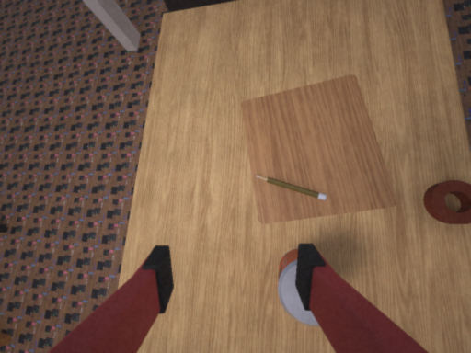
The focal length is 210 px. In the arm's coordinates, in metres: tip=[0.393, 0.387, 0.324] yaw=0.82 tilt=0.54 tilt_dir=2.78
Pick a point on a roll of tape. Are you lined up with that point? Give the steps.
Roll of tape: pixel (439, 207)
Spot straight below the gripper: (268, 234)
Gap right in the picture: about 0.255 m
Gap up in the picture: about 0.041 m
Picture right, in the arm's axes = (cos(yaw), sin(yaw)) = (cos(0.82), sin(0.82)) = (0.682, 0.731)
Picture up, in the arm's axes = (-sin(yaw), cos(yaw)) = (-0.731, 0.682)
Move = gap right * picture right + gap up * picture up = 0.255 * (0.682, 0.731) + 0.041 * (-0.731, 0.682) = (0.144, 0.214) m
Target = tip + move = (0.393, 0.387) + (0.144, 0.214) = (0.537, 0.601) m
Length of the move = sqrt(0.144^2 + 0.214^2) = 0.258 m
Lined up (within 0.02 m)? 0.258 >= 0.02, so no
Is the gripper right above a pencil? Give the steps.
Pencil: pixel (293, 187)
Spot straight below the gripper: (268, 234)
Gap right in the picture: about 0.049 m
Gap up in the picture: about 0.080 m
Picture right, in the arm's axes = (cos(yaw), sin(yaw)) = (cos(0.82), sin(0.82)) = (0.682, 0.731)
Picture up, in the arm's axes = (-sin(yaw), cos(yaw)) = (-0.731, 0.682)
Move = gap right * picture right + gap up * picture up = 0.049 * (0.682, 0.731) + 0.080 * (-0.731, 0.682) = (-0.025, 0.090) m
Target = tip + move = (0.393, 0.387) + (-0.025, 0.090) = (0.368, 0.477) m
Length of the move = sqrt((-0.025)^2 + 0.090^2) = 0.093 m
Lined up (within 0.02 m)? 0.093 >= 0.02, so no
